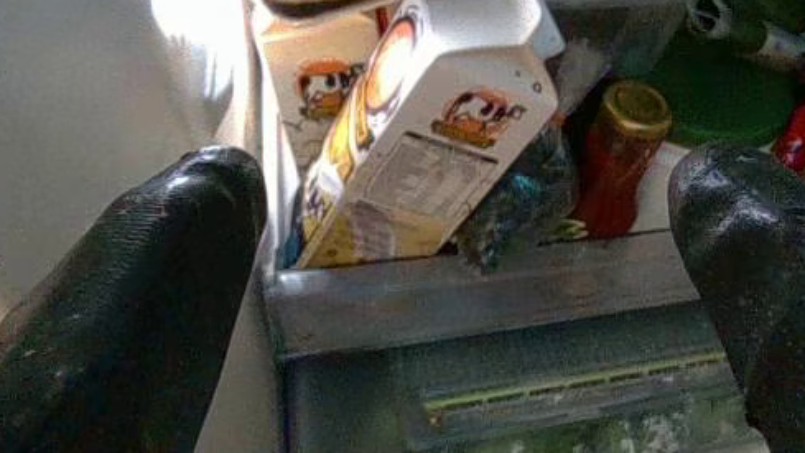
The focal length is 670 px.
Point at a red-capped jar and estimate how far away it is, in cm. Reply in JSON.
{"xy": [621, 152], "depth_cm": 36.3}
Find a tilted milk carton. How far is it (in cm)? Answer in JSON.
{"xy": [430, 124], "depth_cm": 31.1}
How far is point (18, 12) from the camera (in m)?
0.14
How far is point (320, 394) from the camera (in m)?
0.44
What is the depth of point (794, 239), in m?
0.07
